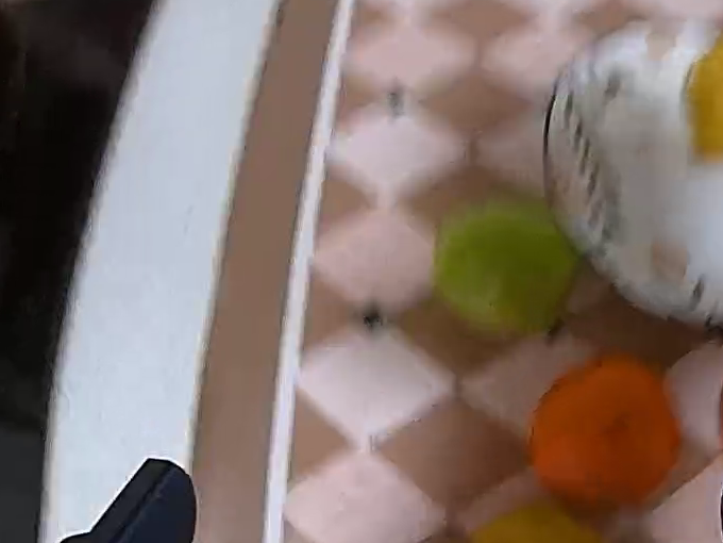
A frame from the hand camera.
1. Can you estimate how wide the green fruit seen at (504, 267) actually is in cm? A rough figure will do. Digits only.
6
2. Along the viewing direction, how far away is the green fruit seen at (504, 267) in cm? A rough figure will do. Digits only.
26
